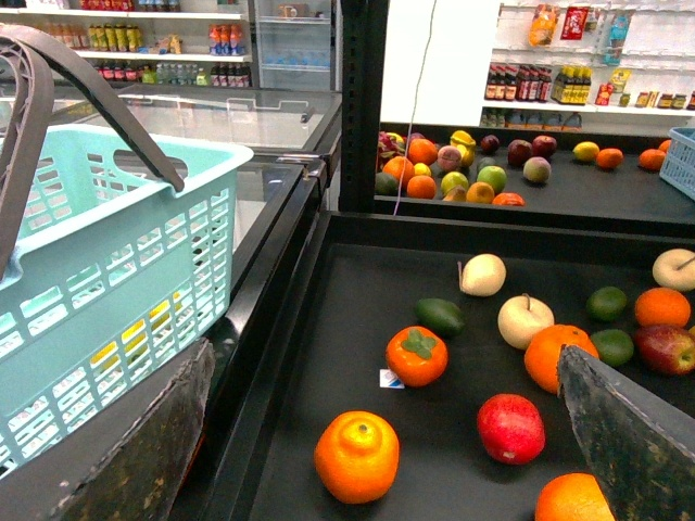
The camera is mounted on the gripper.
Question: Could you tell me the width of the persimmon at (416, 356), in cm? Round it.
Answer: ~9 centimeters.

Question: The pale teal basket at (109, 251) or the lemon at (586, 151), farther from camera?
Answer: The lemon.

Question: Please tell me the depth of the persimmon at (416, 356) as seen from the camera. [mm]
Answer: ~599 millimeters.

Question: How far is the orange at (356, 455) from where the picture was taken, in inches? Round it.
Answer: ~18 inches.

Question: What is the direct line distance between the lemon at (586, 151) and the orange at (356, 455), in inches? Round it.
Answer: ~59 inches.

